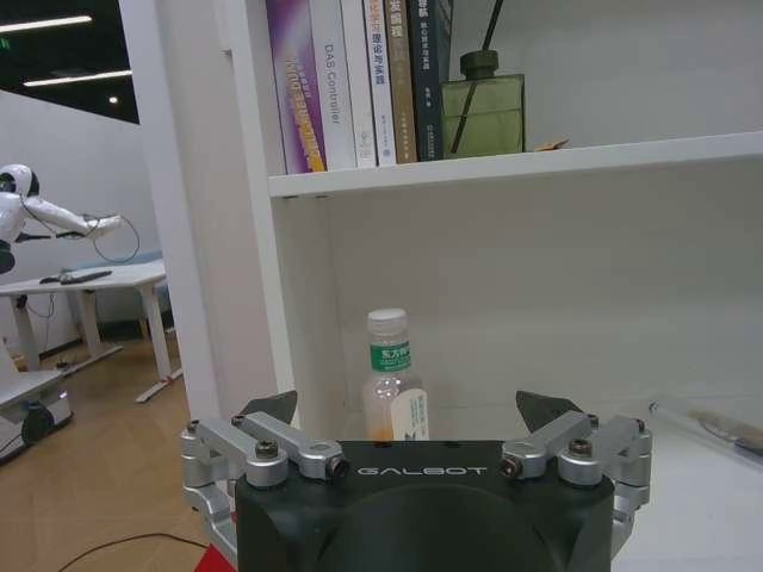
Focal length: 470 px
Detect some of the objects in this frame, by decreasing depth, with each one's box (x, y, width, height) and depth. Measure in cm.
white table: [0, 261, 181, 142]; 282.9 cm
green glass diffuser bottle: [441, 50, 84, 108]; 50.3 cm
clear plastic bottle: [362, 309, 66, 132]; 46.4 cm
white book: [310, 0, 46, 170]; 45.8 cm
purple book: [267, 0, 58, 173]; 45.2 cm
brown book: [384, 0, 33, 163]; 45.2 cm
white book: [341, 0, 36, 168]; 44.2 cm
white book: [364, 0, 33, 166]; 44.0 cm
white table: [612, 396, 151, 176]; 44.0 cm
dark blue book: [408, 0, 45, 161]; 43.6 cm

